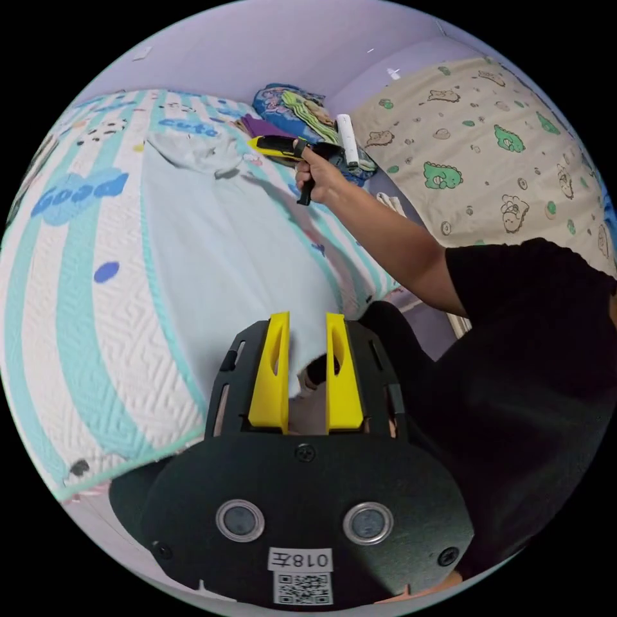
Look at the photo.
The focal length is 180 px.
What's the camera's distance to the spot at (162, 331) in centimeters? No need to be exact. 16 centimeters
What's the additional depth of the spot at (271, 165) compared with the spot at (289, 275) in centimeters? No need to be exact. 17 centimeters
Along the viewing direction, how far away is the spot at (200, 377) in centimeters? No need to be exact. 18 centimeters
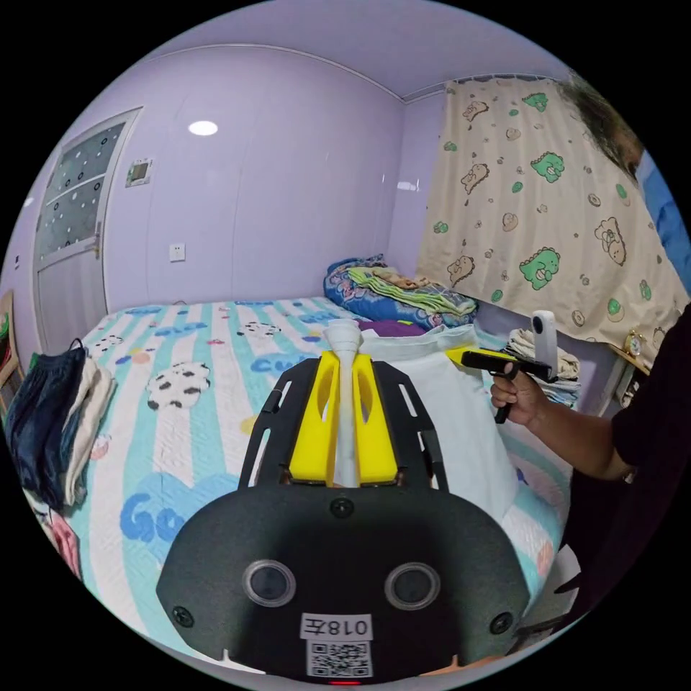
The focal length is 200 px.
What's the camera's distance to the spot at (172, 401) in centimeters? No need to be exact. 34 centimeters
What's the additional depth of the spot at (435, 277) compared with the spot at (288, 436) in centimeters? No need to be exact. 121 centimeters
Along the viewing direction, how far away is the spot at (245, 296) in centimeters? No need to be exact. 119 centimeters
